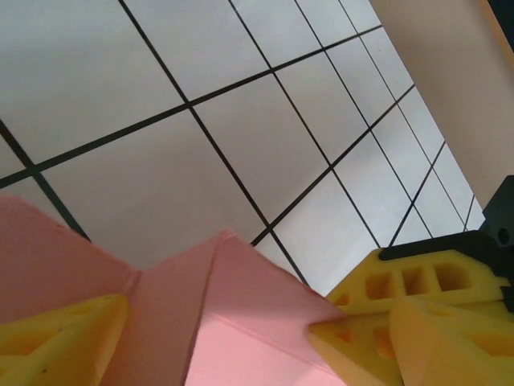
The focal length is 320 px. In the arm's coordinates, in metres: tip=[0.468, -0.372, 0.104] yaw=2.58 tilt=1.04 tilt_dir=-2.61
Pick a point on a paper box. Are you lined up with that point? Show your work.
Paper box: at (220, 318)
Where the gripper would land if lowered vertically: (228, 313)
Gap right in the picture ≈ 0.004 m
Gap up in the picture ≈ -0.001 m
Picture right, in the arm's axes = (cos(yaw), sin(yaw)) = (cos(2.58), sin(2.58)) = (-0.846, 0.533)
Picture up, in the arm's axes = (-sin(yaw), cos(yaw)) = (-0.533, -0.846)
Move = gap right × picture right + gap up × picture up = 0.004 × (-0.846, 0.533) + (-0.001) × (-0.533, -0.846) = (-0.003, 0.003) m
Target = tip + move = (0.468, -0.372) + (-0.003, 0.003) = (0.465, -0.369) m
Length of the move = √((-0.003)² + 0.003²) = 0.004 m
Lined up (within 0.02 m)? 0.004 < 0.02, so yes
